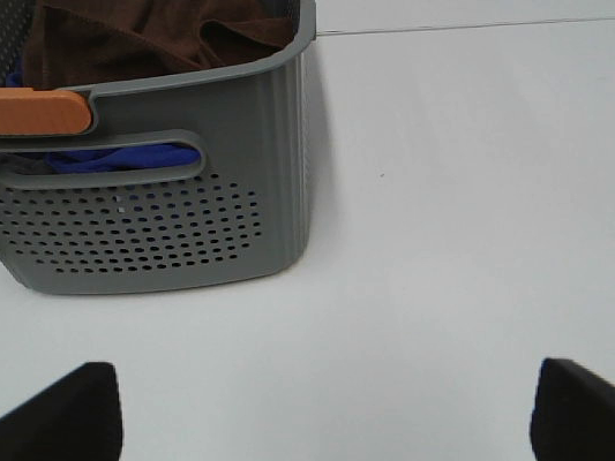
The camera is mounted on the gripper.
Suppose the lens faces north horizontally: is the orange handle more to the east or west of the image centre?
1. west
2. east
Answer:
1
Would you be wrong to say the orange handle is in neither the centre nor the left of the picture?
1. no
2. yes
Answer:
2
